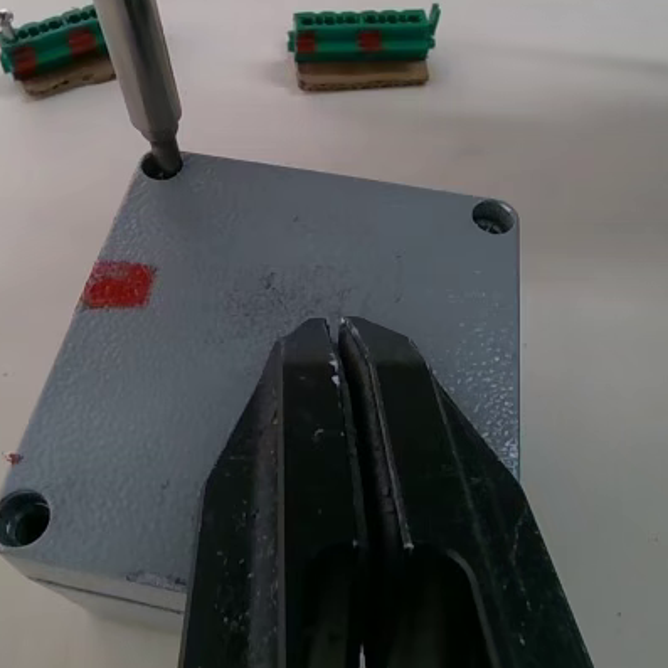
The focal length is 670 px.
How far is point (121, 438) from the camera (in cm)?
9.2
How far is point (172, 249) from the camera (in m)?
0.108
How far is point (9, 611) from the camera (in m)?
0.120
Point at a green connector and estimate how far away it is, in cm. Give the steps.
Pixel: (399, 36)
Edge pixels: (288, 40), (434, 31)
Size in the image = √((434 − 288)² + (40 − 31)²) = 146 px
Physical size ≈ 4.4 cm
Depth = focal length × physical size ÷ size in the image = 670 × 4.4 ÷ 146 = 20.2 cm
